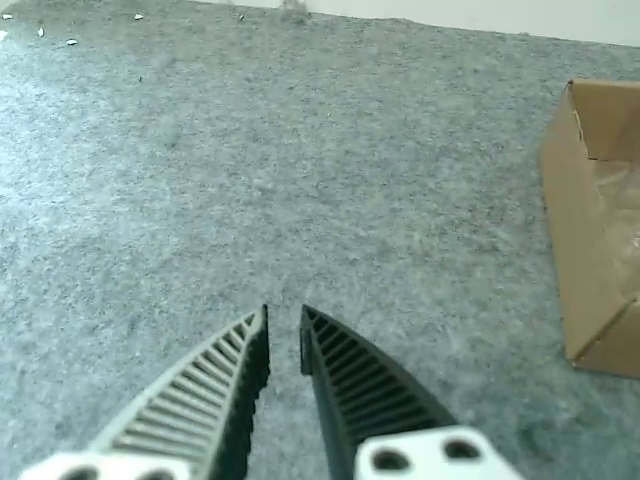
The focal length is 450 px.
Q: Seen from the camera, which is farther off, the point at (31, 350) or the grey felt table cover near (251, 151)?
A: The grey felt table cover near (251, 151).
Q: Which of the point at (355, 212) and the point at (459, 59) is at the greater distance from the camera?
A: The point at (459, 59).
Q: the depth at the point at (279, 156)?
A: About 278 mm.
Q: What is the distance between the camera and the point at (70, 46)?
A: About 364 mm.
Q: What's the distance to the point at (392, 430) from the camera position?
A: About 87 mm.
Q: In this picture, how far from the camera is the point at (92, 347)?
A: About 206 mm.
